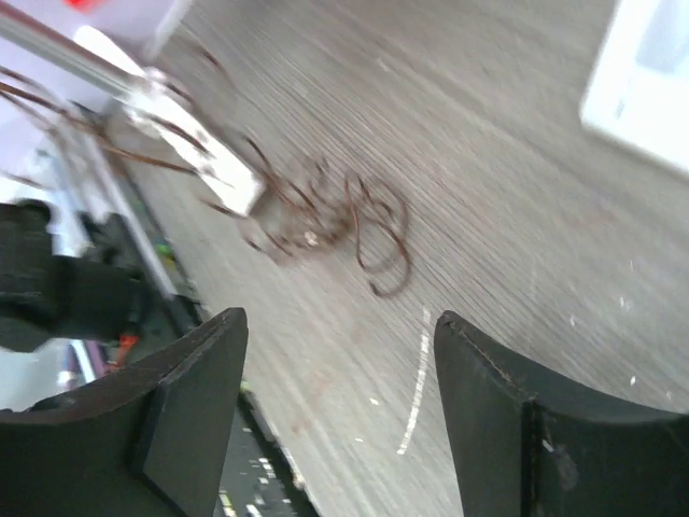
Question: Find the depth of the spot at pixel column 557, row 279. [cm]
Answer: 22.5

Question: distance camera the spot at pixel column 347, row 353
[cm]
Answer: 27.8

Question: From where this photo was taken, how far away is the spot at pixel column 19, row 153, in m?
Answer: 0.569

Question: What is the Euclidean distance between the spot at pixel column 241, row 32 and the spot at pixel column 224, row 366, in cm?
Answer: 37.1

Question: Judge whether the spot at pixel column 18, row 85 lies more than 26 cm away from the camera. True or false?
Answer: True

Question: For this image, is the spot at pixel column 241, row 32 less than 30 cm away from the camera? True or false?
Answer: False

